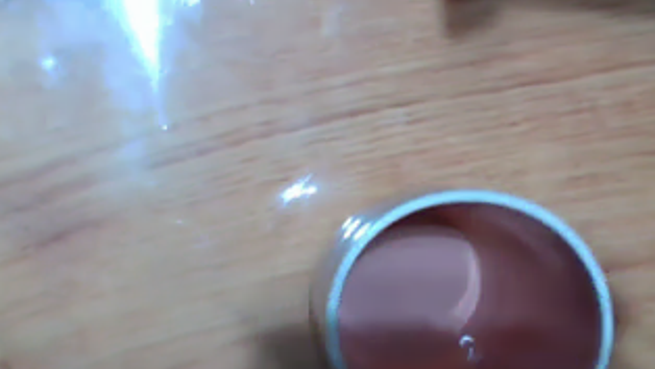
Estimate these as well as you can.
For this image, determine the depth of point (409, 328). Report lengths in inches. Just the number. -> 14.5
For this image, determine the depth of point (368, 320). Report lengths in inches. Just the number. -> 14.4
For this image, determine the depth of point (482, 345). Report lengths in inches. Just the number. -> 14.1
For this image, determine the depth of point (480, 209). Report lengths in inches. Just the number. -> 11.6
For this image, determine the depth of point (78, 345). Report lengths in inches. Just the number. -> 14.0
